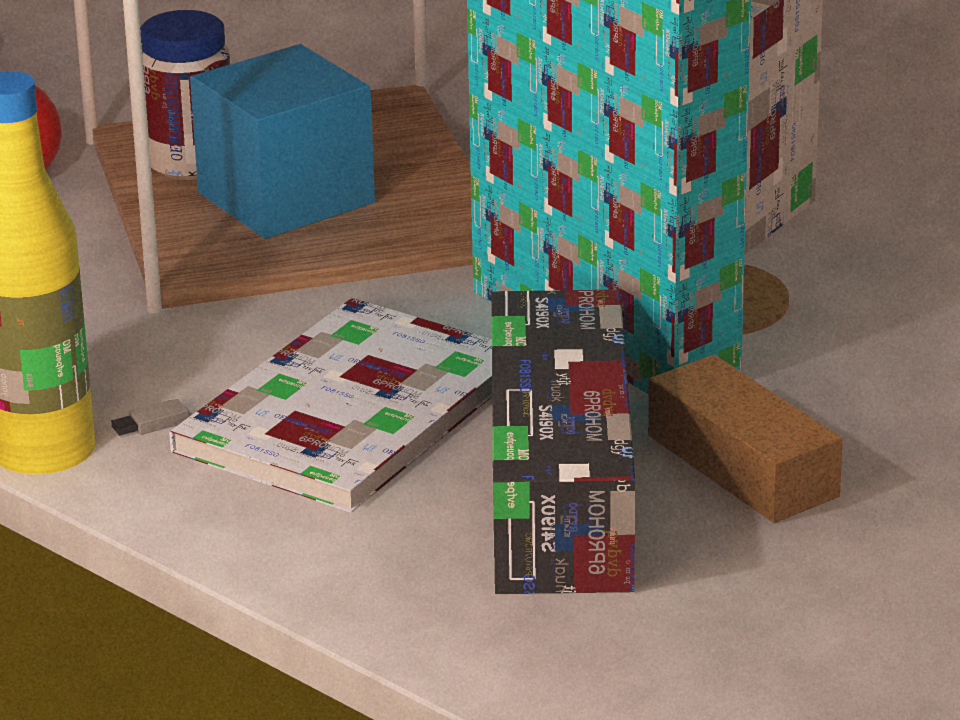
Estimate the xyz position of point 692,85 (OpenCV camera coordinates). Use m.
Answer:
(0.118, -0.152, 1.771)

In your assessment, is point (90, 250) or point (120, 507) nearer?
point (120, 507)

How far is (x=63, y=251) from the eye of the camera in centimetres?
176.2

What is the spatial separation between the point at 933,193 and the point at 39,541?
2.160 ft

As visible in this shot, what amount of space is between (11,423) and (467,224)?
0.376 meters

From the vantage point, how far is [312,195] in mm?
2045

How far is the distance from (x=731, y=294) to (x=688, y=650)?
281mm

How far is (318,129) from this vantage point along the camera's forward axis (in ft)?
6.648

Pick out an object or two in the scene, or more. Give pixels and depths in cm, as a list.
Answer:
- plug [151,418]: 185.4 cm

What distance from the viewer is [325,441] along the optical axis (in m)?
1.816

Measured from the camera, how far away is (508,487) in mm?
1670

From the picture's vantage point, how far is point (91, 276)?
6.640 ft

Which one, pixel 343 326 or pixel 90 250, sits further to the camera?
pixel 90 250

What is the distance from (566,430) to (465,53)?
654 mm

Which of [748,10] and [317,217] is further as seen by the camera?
[317,217]

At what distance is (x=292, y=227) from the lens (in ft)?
6.713

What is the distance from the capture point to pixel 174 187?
6.903 ft

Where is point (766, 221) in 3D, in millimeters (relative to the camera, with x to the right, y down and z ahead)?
(183, -89, 2044)
